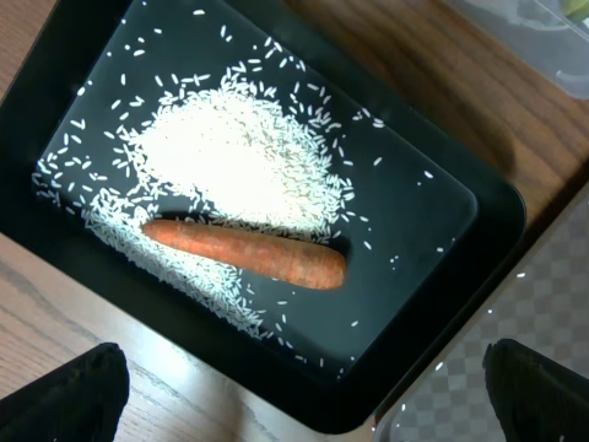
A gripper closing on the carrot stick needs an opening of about 2.2 cm.
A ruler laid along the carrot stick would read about 12.7 cm.
